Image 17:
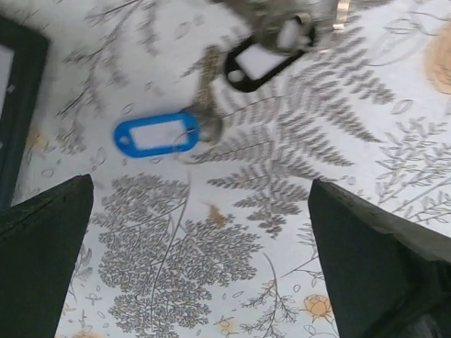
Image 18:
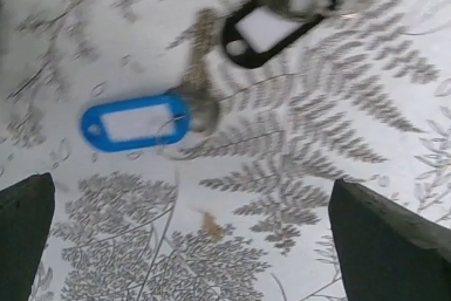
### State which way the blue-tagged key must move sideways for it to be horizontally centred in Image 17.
Right

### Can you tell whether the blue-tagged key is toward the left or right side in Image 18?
Left

